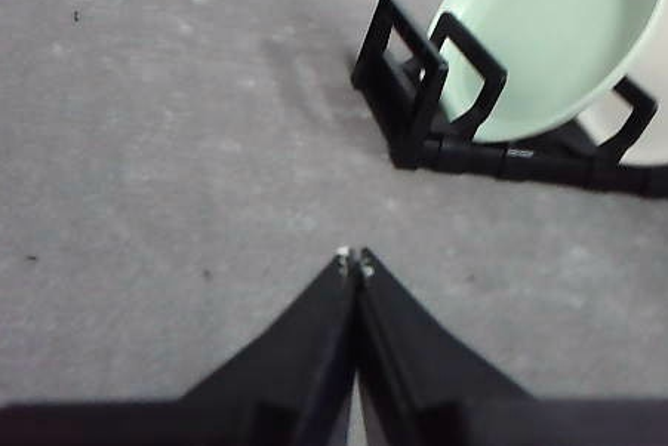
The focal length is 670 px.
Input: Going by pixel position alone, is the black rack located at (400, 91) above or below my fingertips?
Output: above
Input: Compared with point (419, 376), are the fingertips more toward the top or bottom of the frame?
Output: top
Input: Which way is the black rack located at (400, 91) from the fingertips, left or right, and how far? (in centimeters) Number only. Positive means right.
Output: 3
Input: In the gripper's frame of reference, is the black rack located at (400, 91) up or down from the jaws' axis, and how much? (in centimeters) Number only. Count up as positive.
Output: -6
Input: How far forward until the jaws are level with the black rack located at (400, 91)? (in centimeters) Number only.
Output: 34
